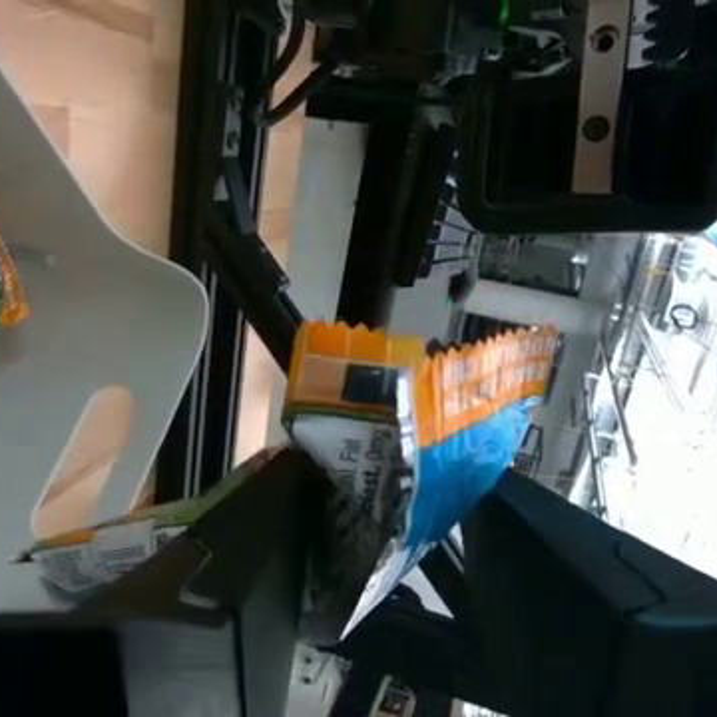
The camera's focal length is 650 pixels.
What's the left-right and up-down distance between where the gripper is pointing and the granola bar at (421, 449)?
0.2 cm to the right / 1.7 cm up
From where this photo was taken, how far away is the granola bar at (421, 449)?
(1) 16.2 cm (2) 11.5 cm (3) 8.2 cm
(3) 8.2 cm
